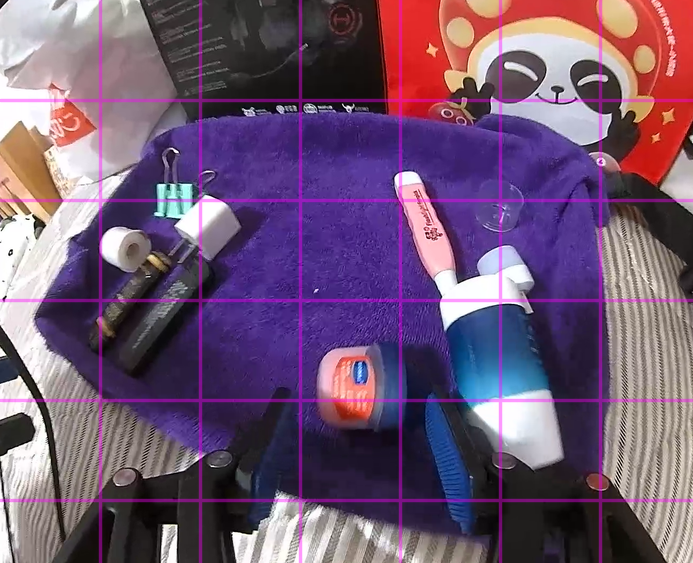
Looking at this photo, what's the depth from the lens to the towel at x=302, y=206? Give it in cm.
20.6 centimeters

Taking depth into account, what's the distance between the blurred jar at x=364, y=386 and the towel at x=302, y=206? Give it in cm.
12.9 centimeters

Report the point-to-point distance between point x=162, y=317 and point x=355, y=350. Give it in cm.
11.3 centimeters

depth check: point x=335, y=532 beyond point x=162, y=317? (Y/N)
N

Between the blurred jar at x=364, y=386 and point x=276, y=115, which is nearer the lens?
the blurred jar at x=364, y=386

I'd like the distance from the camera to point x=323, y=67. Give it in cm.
21.7 centimeters

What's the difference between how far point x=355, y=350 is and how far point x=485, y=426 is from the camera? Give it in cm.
3.8 centimeters

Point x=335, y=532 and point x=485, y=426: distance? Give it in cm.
7.9 centimeters

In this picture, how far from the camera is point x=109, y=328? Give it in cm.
16.8 centimeters

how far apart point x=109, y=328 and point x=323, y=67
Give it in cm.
23.9 centimeters

